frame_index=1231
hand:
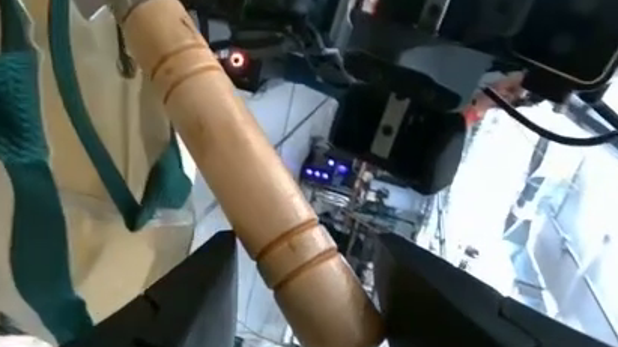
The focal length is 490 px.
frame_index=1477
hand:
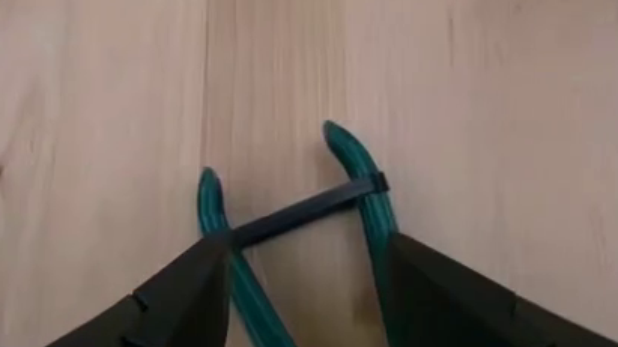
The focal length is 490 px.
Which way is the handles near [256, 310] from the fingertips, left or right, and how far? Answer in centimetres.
Measured left/right from the fingertips, the handles near [256, 310] sit 1.4 centimetres left.
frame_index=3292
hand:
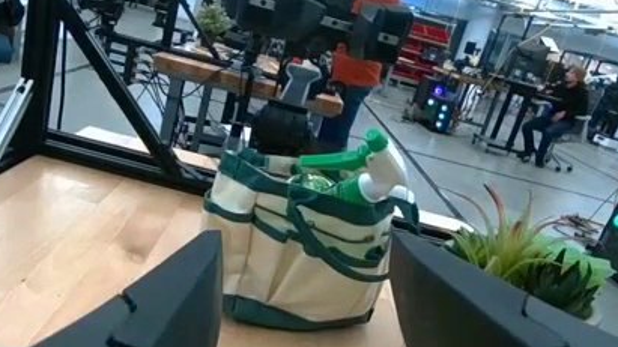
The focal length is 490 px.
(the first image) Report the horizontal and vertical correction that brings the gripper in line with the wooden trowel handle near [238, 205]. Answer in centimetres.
Aligning the claw with the wooden trowel handle near [238, 205] in the gripper's own frame takes 1.7 centimetres left and 1.3 centimetres up.
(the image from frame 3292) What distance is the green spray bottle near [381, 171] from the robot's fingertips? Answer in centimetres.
Straight-line range from the fingertips to the green spray bottle near [381, 171]: 30.0 centimetres.
